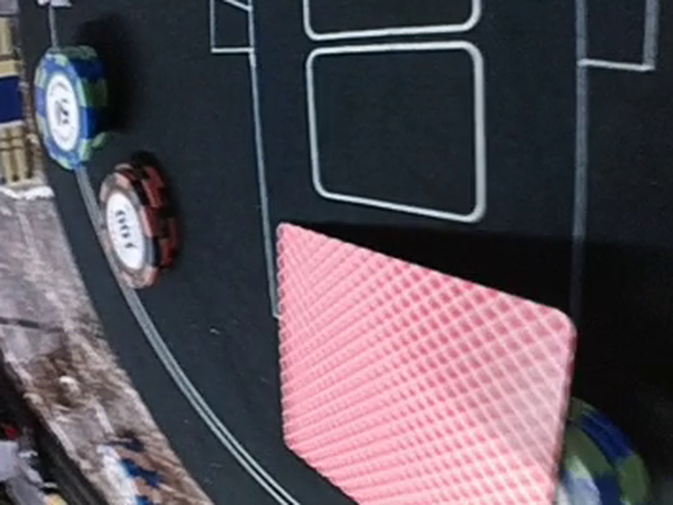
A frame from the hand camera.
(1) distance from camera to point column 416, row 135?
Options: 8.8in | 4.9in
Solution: 4.9in
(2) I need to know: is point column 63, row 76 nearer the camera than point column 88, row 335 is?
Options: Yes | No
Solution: Yes
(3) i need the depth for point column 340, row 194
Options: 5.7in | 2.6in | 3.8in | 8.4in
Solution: 5.7in
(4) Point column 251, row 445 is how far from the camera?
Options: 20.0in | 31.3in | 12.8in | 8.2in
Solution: 8.2in
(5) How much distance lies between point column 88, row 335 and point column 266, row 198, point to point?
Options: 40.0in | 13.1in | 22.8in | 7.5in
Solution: 7.5in
